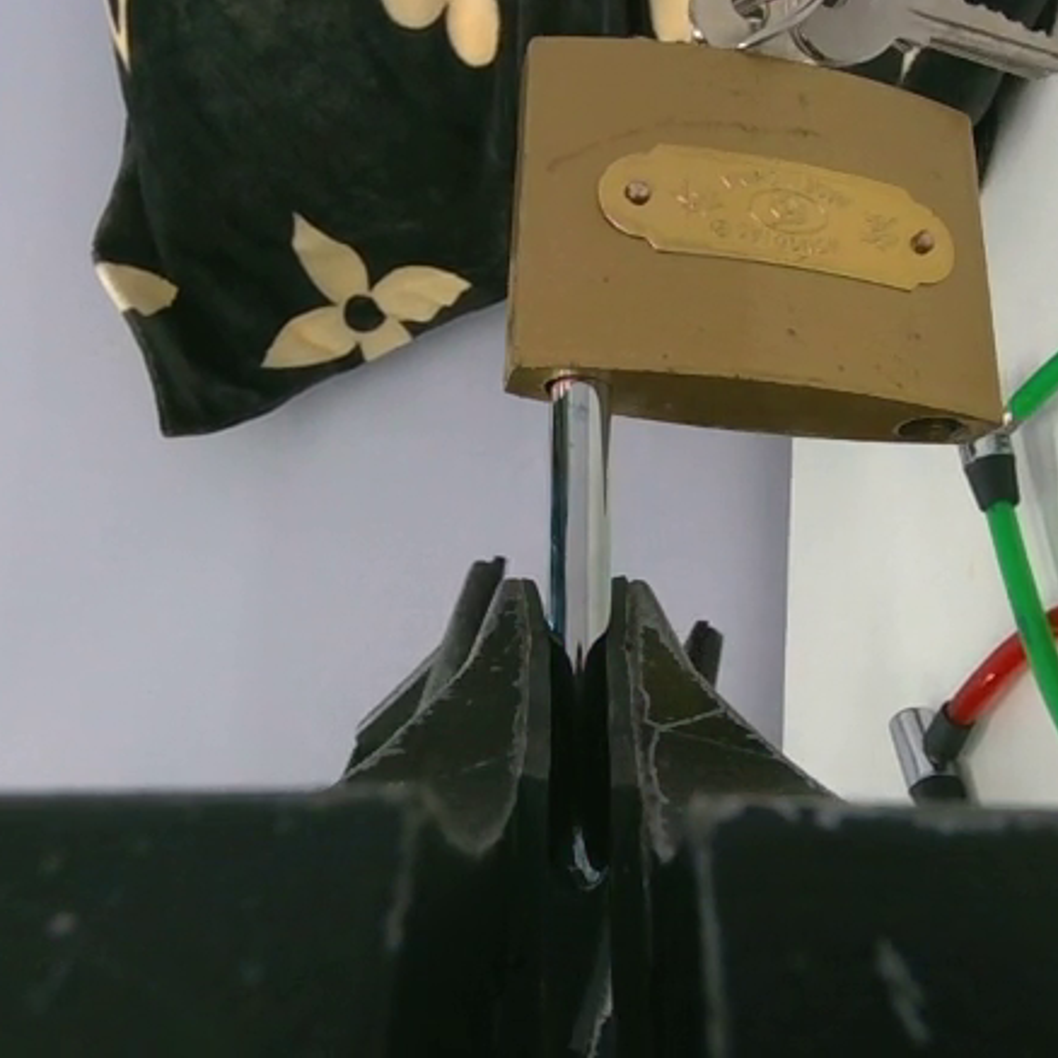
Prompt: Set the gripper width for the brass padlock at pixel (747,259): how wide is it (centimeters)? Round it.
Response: Around 6 cm, I'd say.

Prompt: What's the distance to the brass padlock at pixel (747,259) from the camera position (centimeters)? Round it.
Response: About 13 cm.

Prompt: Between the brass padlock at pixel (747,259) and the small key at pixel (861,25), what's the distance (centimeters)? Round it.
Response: Just about 5 cm.

